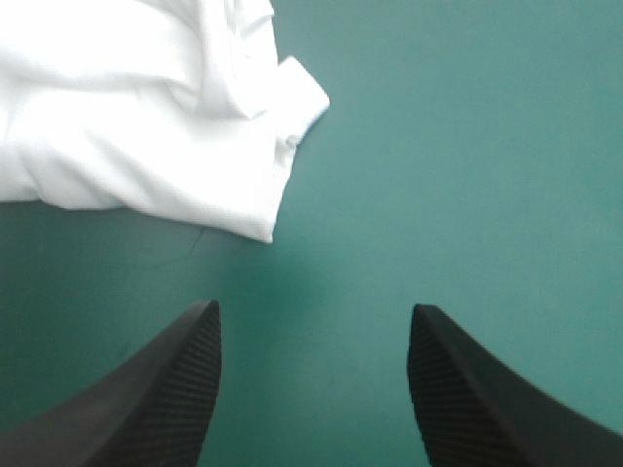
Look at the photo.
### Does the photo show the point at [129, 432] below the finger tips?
Yes.

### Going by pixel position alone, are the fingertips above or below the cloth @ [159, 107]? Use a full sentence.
The fingertips appear below the cloth @ [159, 107] in the picture.

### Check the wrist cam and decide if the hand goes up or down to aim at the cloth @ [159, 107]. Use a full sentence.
In this camera frame, the fingers aim at the cloth once they move up.

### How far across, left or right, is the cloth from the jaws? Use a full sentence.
Measured sideways from the fingers, the position of the cloth is 7.6 cm left.

